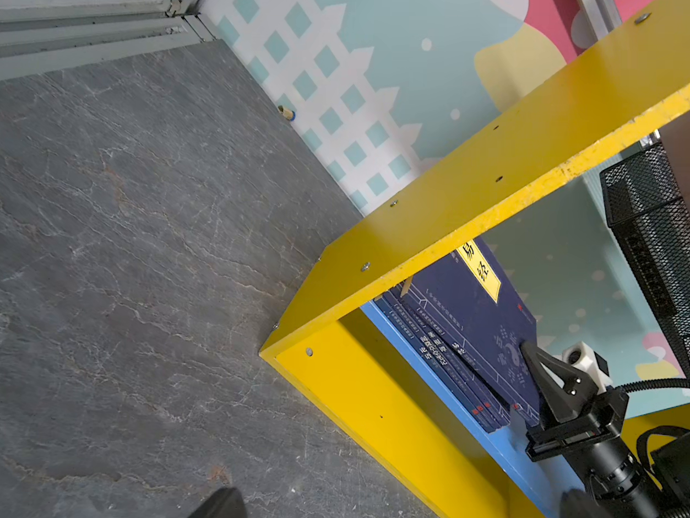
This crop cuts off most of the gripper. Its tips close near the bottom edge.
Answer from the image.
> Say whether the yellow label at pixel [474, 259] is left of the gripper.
no
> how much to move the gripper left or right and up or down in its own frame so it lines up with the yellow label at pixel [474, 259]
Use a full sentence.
The sideways and vertical offset from the gripper's axis to the yellow label at pixel [474, 259] is 0.083 meters to the right and 0.048 meters down.
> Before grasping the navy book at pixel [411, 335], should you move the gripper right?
yes
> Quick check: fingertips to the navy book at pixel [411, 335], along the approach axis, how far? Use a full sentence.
In the pointing direction, the distance still to close between the jaws and the navy book at pixel [411, 335] is 0.211 meters.
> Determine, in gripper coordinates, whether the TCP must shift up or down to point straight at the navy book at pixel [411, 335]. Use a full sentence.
To aim directly at the navy book at pixel [411, 335], the end effector must shift, in its own frame, down.
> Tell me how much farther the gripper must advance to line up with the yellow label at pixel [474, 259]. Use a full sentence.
Depth-wise, along the approach, the yellow label at pixel [474, 259] lies in front of the fingers by 0.296 meters.
